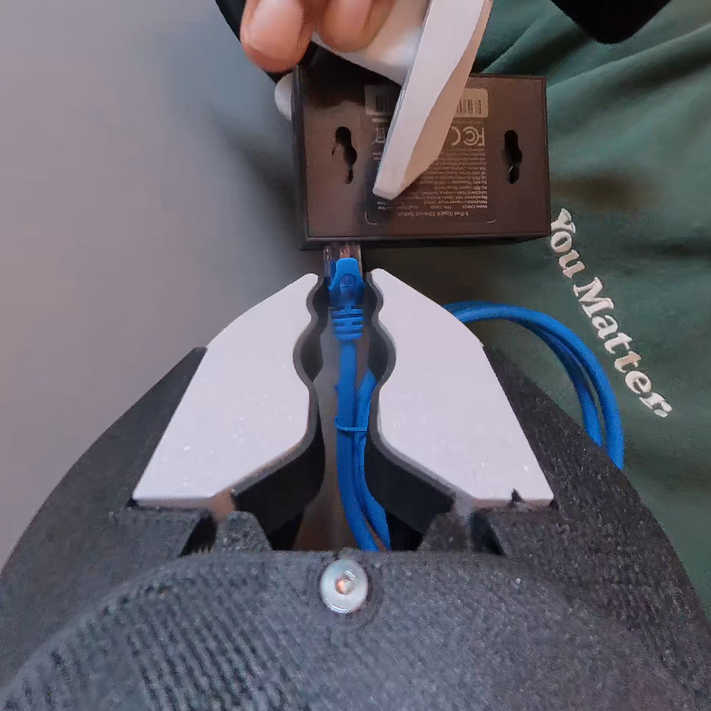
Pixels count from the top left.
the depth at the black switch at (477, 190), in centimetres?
13.1
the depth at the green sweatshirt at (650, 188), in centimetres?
23.5
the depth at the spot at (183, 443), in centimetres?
7.4
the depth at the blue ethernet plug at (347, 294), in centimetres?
12.8
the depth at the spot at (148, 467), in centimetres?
7.0
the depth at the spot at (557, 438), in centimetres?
7.7
